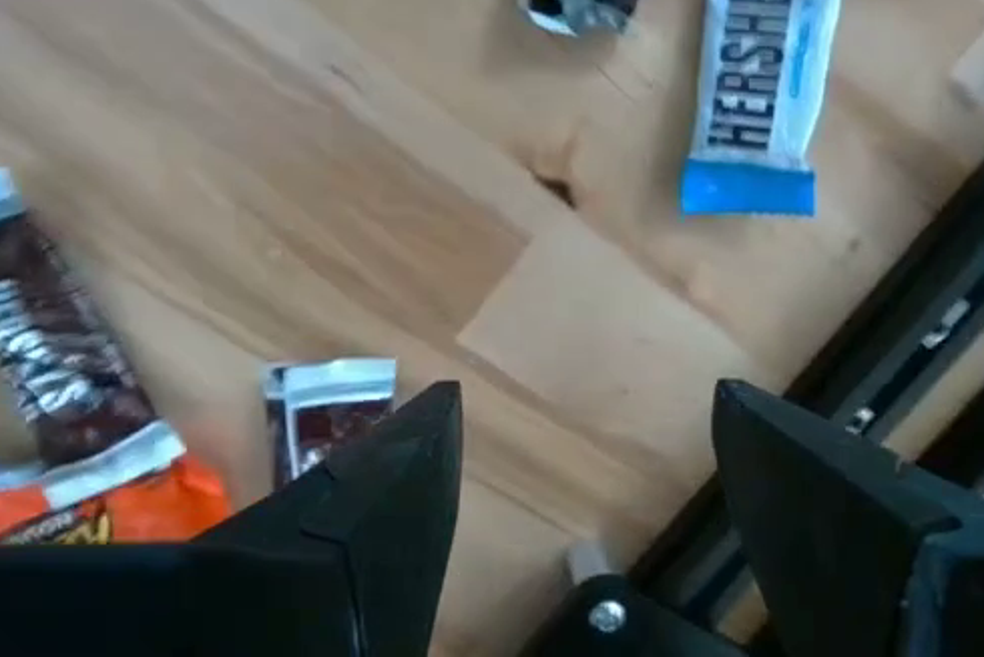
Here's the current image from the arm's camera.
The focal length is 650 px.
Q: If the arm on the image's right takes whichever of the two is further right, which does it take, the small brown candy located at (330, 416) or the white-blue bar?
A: The white-blue bar
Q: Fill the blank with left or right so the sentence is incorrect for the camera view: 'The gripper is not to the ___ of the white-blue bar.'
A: Left
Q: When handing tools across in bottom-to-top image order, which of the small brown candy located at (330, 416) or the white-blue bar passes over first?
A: The small brown candy
